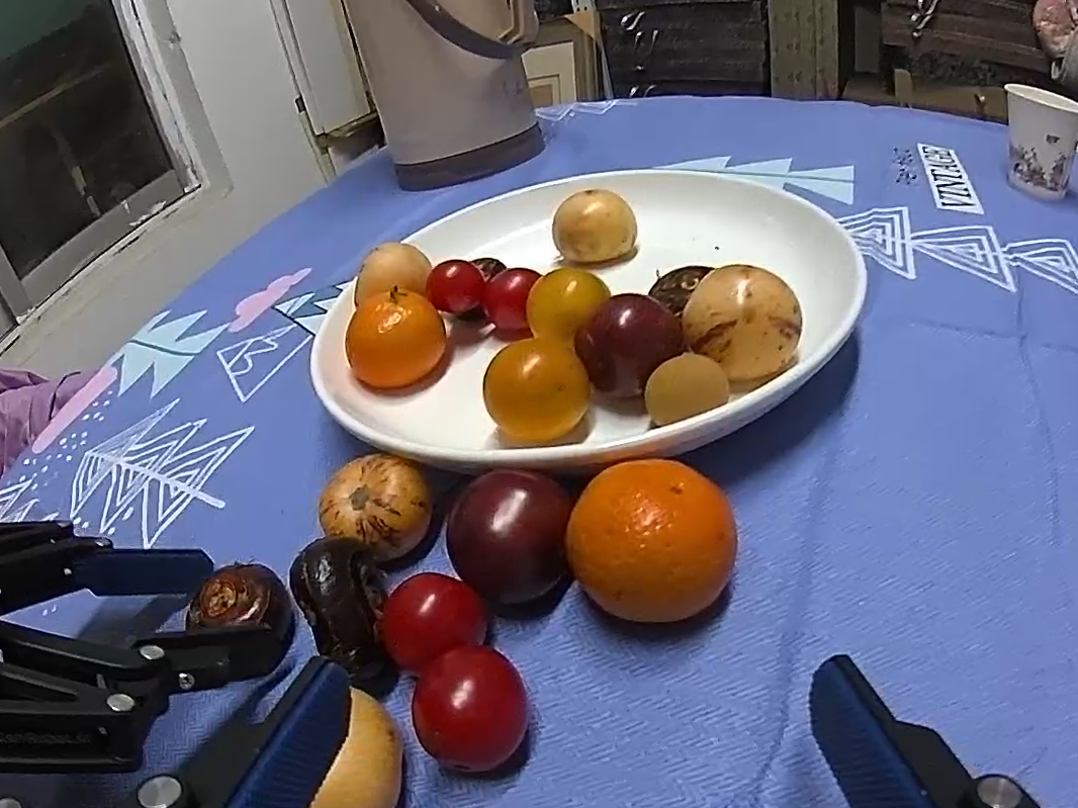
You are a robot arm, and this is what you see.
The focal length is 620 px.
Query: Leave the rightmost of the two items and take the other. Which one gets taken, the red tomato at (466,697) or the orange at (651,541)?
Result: The red tomato
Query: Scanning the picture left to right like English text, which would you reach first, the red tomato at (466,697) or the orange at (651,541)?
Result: The red tomato
